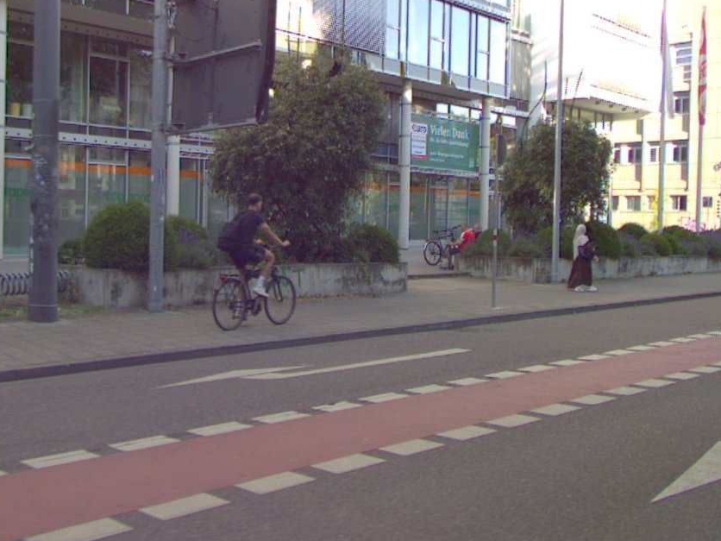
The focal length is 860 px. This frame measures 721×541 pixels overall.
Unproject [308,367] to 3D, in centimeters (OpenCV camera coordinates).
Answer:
(-60, 103, 959)

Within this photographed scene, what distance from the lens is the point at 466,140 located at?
117ft

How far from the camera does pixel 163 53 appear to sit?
42.1ft

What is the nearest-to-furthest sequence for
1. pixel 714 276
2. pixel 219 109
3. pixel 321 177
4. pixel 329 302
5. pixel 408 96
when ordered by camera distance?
1. pixel 219 109
2. pixel 329 302
3. pixel 321 177
4. pixel 714 276
5. pixel 408 96

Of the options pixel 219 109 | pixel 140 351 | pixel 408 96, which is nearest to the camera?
pixel 140 351

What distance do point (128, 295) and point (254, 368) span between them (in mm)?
4499

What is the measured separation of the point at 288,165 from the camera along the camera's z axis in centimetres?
1604

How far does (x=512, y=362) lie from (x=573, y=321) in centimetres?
508

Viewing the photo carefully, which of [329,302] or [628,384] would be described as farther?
[329,302]

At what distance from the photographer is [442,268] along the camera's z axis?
23227 mm

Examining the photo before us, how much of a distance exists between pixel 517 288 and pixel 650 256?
9099 mm

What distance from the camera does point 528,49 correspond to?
4099 cm

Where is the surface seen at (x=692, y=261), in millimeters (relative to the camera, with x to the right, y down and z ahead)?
(10591, -334, 30136)

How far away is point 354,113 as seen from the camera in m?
16.2

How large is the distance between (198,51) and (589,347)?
6.99 metres

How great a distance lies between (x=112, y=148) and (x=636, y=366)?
702 inches

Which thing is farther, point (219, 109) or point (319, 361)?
point (219, 109)

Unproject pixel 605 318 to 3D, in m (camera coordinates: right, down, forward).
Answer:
(4.13, 0.78, 15.72)

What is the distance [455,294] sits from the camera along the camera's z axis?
58.7 ft

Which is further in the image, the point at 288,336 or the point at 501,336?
the point at 501,336

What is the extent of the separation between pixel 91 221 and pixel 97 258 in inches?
26.1

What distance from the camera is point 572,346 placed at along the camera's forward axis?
1212cm

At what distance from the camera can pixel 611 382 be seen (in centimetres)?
914
